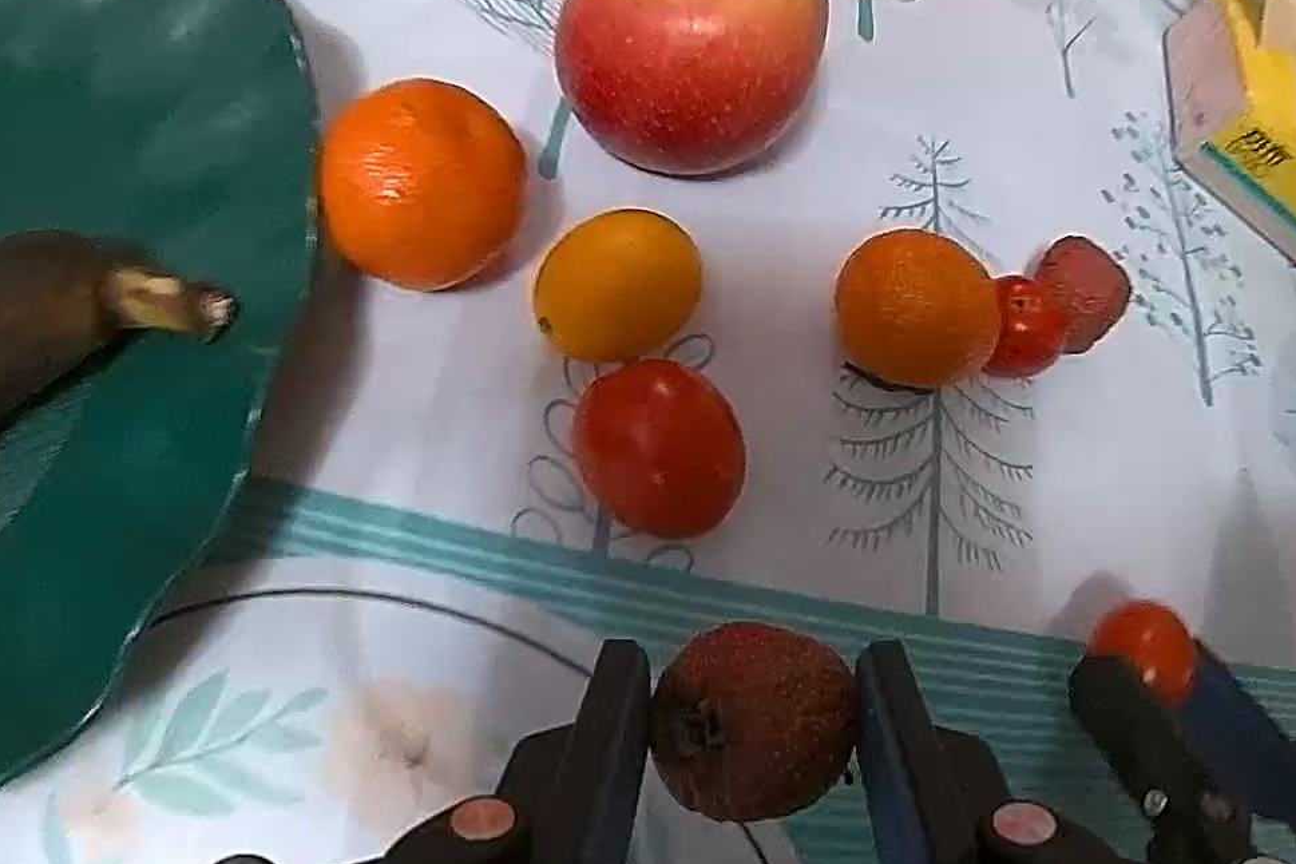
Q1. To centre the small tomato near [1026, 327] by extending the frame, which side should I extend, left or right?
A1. right

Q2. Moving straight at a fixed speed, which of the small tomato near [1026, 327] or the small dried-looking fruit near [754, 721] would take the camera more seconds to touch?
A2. the small tomato

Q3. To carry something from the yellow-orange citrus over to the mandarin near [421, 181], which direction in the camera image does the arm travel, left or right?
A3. left

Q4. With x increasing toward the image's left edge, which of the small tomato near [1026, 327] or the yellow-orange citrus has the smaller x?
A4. the small tomato

